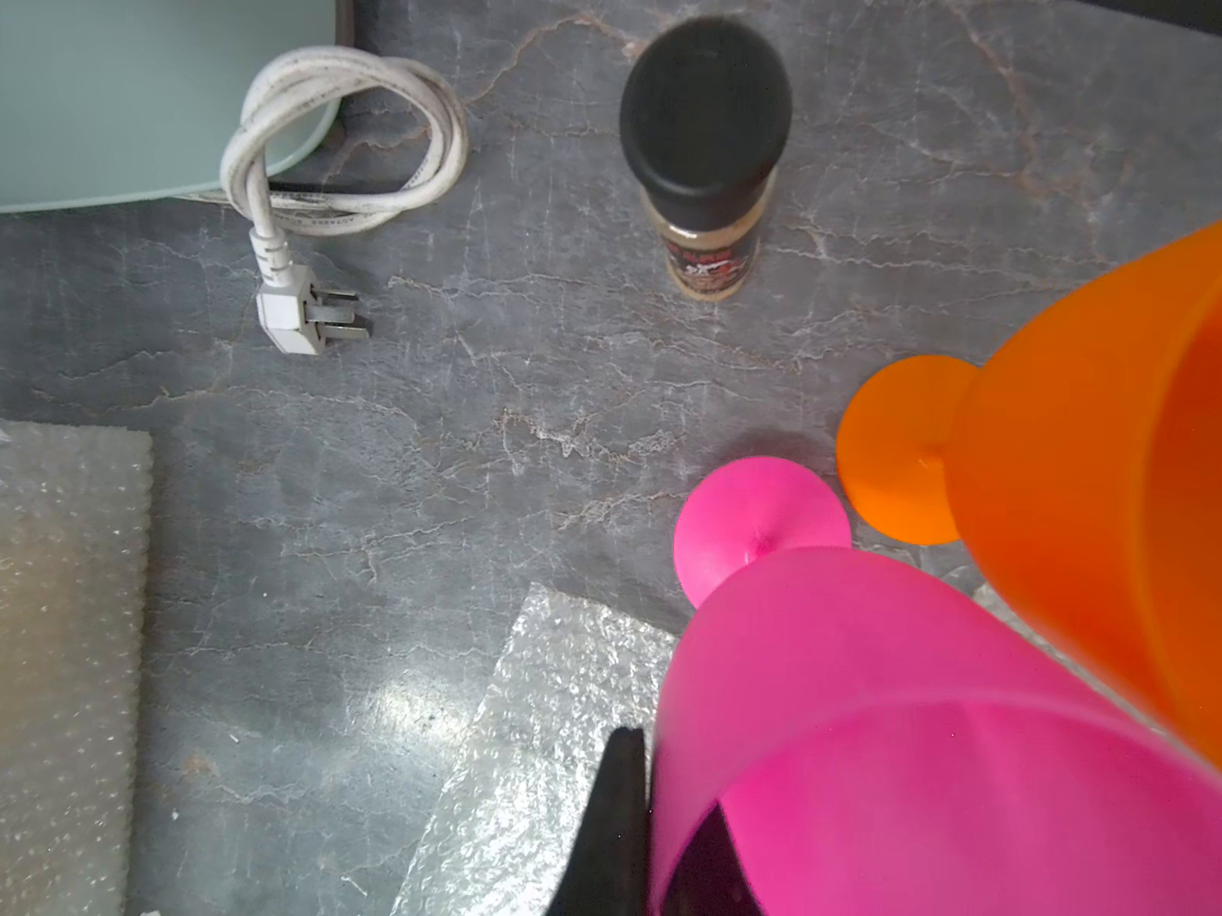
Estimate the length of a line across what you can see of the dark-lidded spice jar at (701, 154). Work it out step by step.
Real span ≈ 3.8 cm
Edge pixels: (620, 133), (774, 174)
Span in pixels = √((774 - 620)² + (174 - 133)²) = 159 px
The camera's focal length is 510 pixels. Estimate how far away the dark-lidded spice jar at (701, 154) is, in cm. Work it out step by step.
Distance from the camera = focal length × real span / span in pixels = 510 × 3.8 / 159 = 12.2 cm
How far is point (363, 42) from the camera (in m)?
0.236
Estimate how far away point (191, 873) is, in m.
0.264
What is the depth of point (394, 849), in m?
0.251
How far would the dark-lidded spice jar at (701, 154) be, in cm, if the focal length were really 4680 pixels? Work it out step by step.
Distance from the camera = focal length × real span / span in pixels = 4680 × 3.8 / 159 = 111.8 cm
